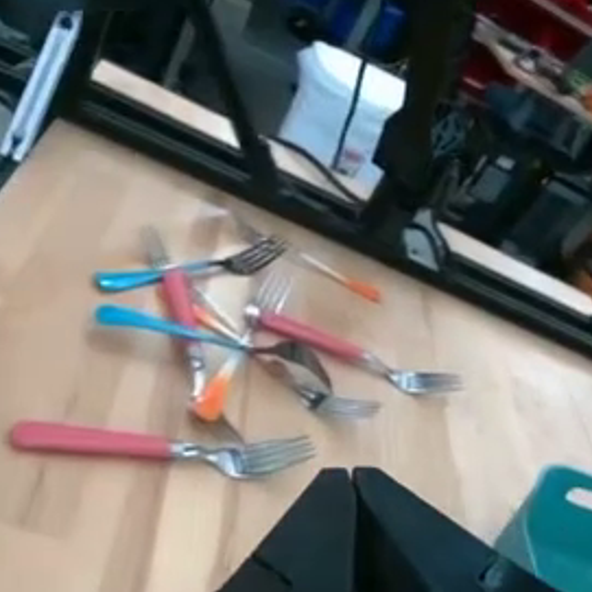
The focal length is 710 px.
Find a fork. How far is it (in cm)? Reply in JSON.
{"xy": [254, 459], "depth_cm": 48.2}
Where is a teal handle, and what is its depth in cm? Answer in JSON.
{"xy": [112, 315], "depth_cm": 50.1}
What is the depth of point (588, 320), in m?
0.890
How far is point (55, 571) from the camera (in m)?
0.364
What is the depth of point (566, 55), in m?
3.307
